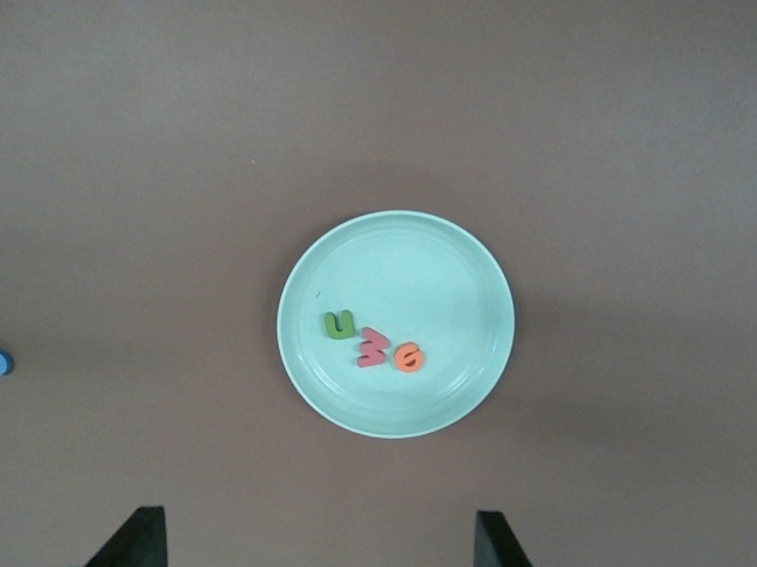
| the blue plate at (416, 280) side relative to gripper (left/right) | right |
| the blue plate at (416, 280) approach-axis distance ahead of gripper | 29.6 cm |
